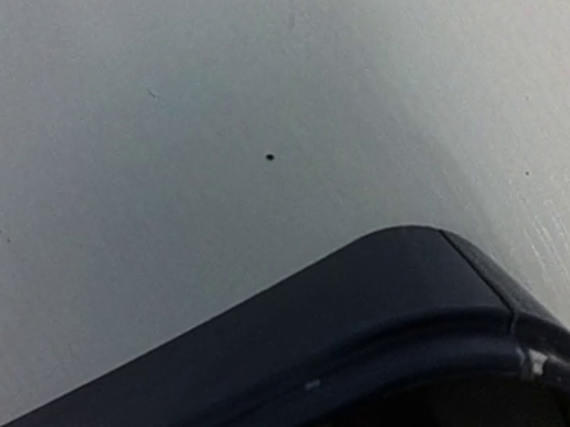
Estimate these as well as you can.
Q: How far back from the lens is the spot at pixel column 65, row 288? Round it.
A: 4 inches
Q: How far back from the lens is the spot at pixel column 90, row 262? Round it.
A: 4 inches
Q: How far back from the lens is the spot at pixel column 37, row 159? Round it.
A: 4 inches
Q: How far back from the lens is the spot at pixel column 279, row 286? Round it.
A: 4 inches
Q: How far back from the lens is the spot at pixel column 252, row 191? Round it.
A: 4 inches
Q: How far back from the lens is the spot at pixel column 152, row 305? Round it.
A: 4 inches
